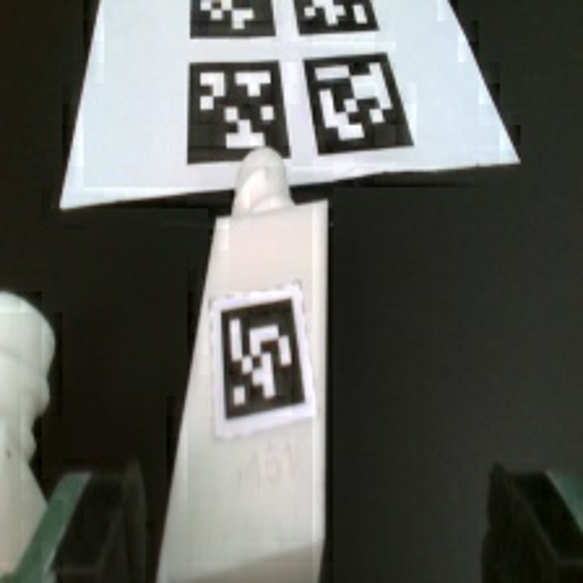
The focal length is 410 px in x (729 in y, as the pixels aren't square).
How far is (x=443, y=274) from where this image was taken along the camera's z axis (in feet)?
0.557

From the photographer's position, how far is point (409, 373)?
0.491 ft

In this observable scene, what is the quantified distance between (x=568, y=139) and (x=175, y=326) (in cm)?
19.9

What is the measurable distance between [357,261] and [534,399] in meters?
0.070

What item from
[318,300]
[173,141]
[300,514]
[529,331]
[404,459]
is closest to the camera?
[300,514]

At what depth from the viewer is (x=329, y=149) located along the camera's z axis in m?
0.198

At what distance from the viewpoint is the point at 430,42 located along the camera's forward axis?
0.242 meters

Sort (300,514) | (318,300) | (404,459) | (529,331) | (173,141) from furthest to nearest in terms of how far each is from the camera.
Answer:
(173,141) > (529,331) > (404,459) > (318,300) > (300,514)

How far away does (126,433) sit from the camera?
0.445ft

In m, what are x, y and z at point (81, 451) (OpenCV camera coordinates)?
(-0.069, 0.030, 0.132)

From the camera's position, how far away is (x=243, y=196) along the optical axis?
145 millimetres

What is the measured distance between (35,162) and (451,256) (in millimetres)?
185

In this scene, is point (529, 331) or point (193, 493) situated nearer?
point (193, 493)

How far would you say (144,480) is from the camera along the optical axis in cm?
13.0

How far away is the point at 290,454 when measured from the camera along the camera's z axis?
0.318ft

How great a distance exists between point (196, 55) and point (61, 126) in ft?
0.229

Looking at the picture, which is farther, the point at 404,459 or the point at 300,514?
the point at 404,459

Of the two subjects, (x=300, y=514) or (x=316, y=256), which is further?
(x=316, y=256)

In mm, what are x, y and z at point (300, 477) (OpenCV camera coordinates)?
(1, 25, 95)

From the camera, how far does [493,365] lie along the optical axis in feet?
0.501

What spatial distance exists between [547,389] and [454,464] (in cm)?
4.3

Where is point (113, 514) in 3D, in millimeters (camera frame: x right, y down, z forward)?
(-32, 22, 73)

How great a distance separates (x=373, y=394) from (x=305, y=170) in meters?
0.073
